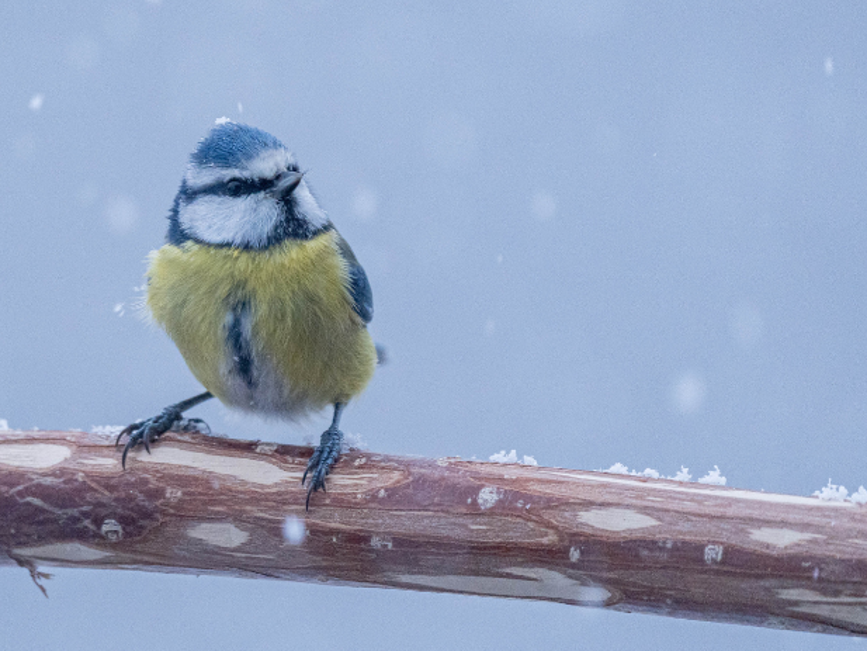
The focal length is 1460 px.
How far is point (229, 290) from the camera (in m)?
0.313
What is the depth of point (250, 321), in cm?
31.2
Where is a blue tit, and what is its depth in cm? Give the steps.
Position in the image: (257, 294)
Endpoints: (224, 120), (308, 508)
Apparent size = √((308 - 224)² + (508 - 120)²) = 397 px
True size ≈ 8.6 cm
Depth = focal length × true size / apparent size = 1460 × 8.6 / 397 = 31.6 cm
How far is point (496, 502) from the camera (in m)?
0.289
